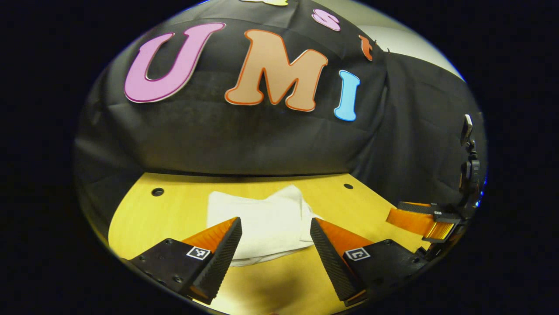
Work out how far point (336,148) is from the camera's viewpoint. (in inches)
Approximately 23.2 in.

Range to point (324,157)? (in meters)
About 0.588 m.

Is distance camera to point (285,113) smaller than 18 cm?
Nope.

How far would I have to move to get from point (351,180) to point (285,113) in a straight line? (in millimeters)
Straight line: 558 mm.

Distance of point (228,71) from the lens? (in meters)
Depth: 0.273 m.

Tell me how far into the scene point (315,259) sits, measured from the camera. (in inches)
10.3 in.

